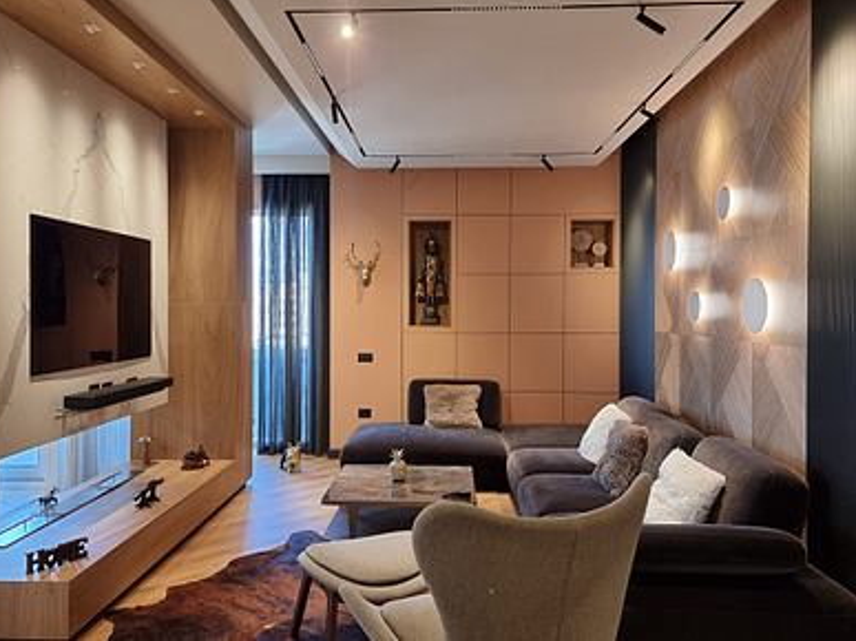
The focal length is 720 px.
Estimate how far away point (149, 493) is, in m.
4.211
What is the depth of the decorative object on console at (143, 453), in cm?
522.3
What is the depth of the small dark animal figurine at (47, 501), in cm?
394.3
